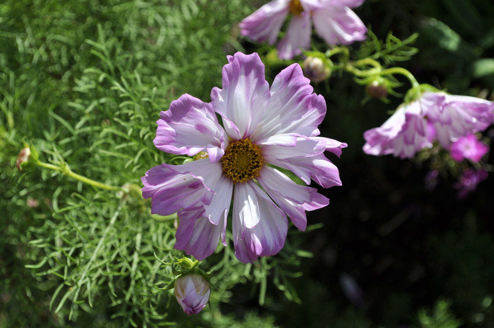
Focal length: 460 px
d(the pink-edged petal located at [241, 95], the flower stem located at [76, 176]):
0.071 m
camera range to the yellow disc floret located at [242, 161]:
0.171 m
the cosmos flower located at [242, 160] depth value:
0.171 m
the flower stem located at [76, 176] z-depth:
0.176 m
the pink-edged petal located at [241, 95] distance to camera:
0.161 m
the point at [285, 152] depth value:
0.167 m
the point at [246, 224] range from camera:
0.160 m
